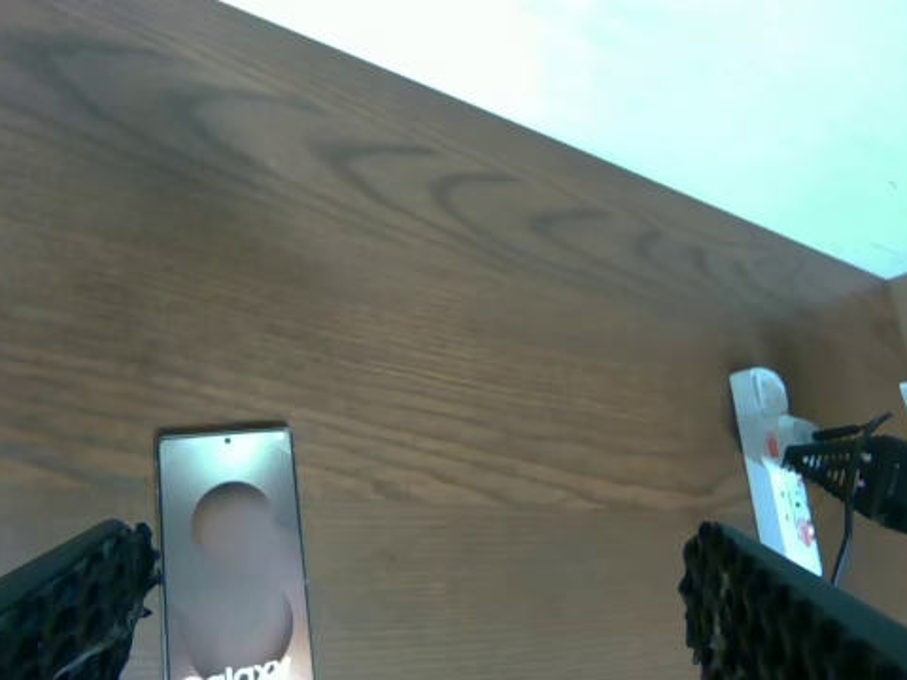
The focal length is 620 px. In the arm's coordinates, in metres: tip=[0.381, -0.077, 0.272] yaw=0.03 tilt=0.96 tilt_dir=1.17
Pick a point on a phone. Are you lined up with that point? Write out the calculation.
Phone: pixel (237, 622)
Going straight down, the gripper lands at: (140, 576)
Error right in the picture ≈ 0.050 m
Error up in the picture ≈ -0.023 m
Picture right, in the arm's axes = (cos(yaw), sin(yaw)) = (cos(0.03), sin(0.03)) = (1.000, 0.030)
Picture up, in the arm's axes = (-sin(yaw), cos(yaw)) = (-0.030, 1.000)
Move = error right * picture right + error up * picture up = 0.050 * (1.000, 0.030) + (-0.023) * (-0.030, 1.000) = (0.051, -0.021) m
New position = tip + move = (0.381, -0.077) + (0.051, -0.021) = (0.432, -0.098) m
Length of the move = sqrt(0.051^2 + (-0.021)^2) = 0.055 m
Lined up (within 0.02 m)? 0.055 >= 0.02, so no
